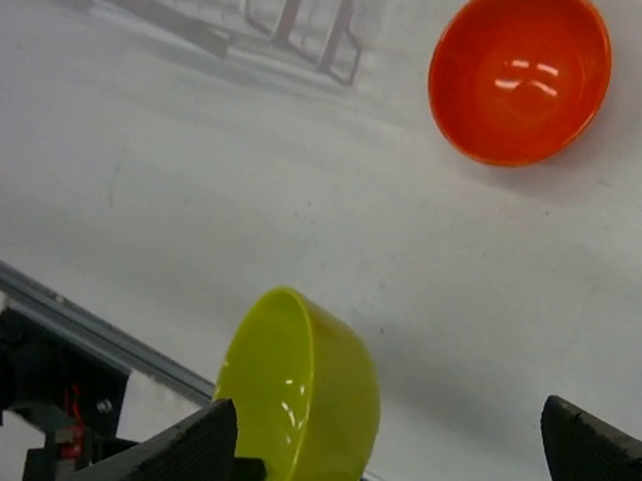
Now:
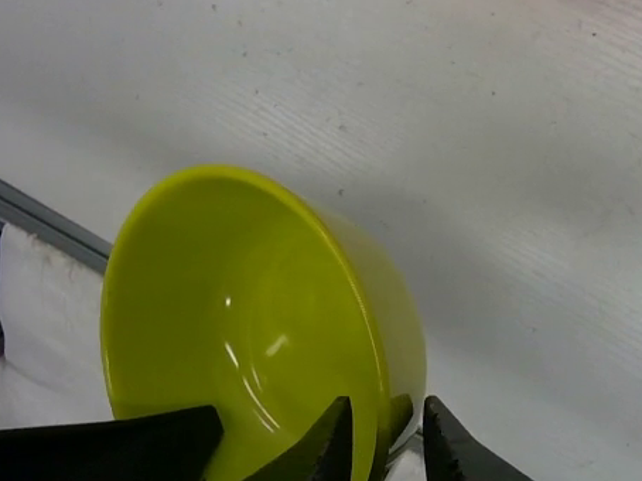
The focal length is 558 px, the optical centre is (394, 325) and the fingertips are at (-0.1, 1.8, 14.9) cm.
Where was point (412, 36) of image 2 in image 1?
[427, 223]
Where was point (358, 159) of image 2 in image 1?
[393, 306]
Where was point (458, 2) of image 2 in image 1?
[457, 201]
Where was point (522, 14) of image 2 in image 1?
[499, 205]
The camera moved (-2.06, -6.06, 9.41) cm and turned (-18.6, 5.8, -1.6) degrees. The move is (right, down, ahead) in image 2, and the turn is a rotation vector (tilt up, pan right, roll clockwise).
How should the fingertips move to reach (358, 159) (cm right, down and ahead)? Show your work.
Same point in image 1: (393, 306)
Lens distortion: small
Without the rotation = (393, 306) rotated by (18.6, -5.8, 1.6) degrees = (337, 114)
Disparity in y = 114 - 159 = -45 px
Pixels from centre = 114 - 325 = -211 px
Depth = (focal length · move down - pixels from centre · move ahead) / disparity = (558 · (-6.06) - (-211) · 9.41) / (-45) = (-3381.48 - (-1985.51)) / (-45) = -1395.97 / (-45) = 31.0 cm
Right of the camera = (x - centre x) · depth / focal length = (358 - 394) · 31.0 / 558 = -2.0 cm
Down from the camera = (y - centre y) · depth / focal length = (159 - 325) · 31.0 / 558 = -9.2 cm
From the fingertips = (right, down, depth) - fingertips = (-2.0, -9.2, 31.0) - (-0.1, 1.8, 14.9) = (-1.9, -11.0, 16.1) cm
Would the fingertips close on that exact spot? no
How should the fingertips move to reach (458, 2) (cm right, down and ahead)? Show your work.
Same point in image 1: (457, 201)
Lens distortion: small
Without the rotation = (457, 201) rotated by (18.6, -5.8, 1.6) degrees = (411, -9)
Disparity in x = 411 - 458 = -47 px
Pixels from centre = 411 - 394 = 17 px
Depth = (focal length · move right - pixels from centre · move ahead) / disparity = (558 · (-2.06) - 17 · 9.41) / (-47) = (-1149.48 - 159.97) / (-47) = -1309.45 / (-47) = 27.9 cm
Right of the camera ≈ 3.3 cm
Down from the camera ≈ -16.4 cm
From the fingertips = (right, down, depth) - fingertips = (3.3, -16.4, 27.9) - (-0.1, 1.8, 14.9) = (3.4, -18.2, 13.0) cm
Would the fingertips close on that exact spot? no
